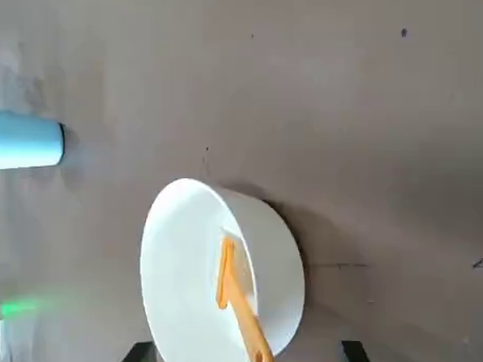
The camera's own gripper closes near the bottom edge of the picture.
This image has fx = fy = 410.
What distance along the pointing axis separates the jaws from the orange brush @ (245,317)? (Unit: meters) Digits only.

0.035

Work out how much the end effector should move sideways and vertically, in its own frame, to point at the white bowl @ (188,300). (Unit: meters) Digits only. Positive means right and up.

-0.049, -0.021

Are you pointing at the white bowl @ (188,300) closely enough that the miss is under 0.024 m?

no

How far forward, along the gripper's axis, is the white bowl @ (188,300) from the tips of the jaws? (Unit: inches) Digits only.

4.6

